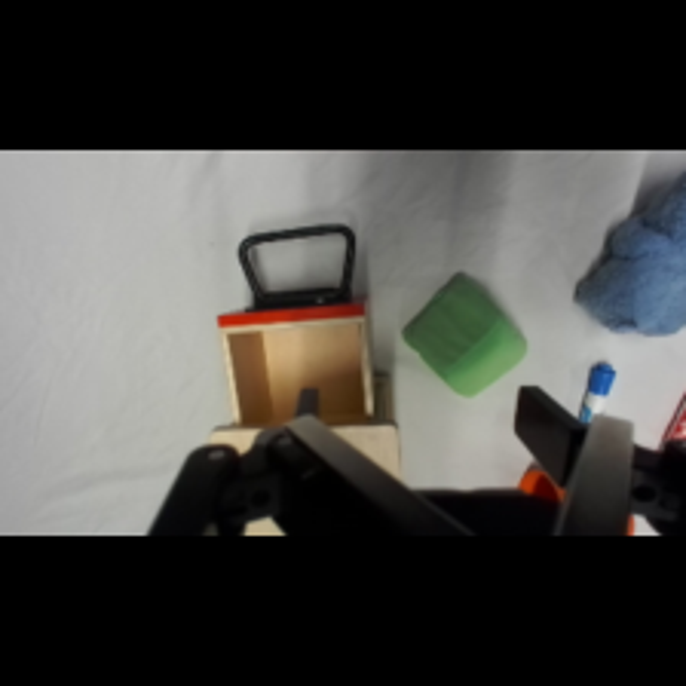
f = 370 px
(1) Depth to the surface at 234,222, please. Measure in inches.
Solution: 14.0 in
(2) what depth is the surface at 445,301 at
Measure in inches.
Solution: 14.0 in
(3) Camera distance of the surface at 659,271? Measure in inches.
Solution: 11.8 in
(4) Along the viewing direction, how far away is the surface at 356,191? Measure in inches.
Solution: 13.4 in
(5) What's the z-distance of the surface at 463,359 from the camera? Measure in inches.
Solution: 13.2 in
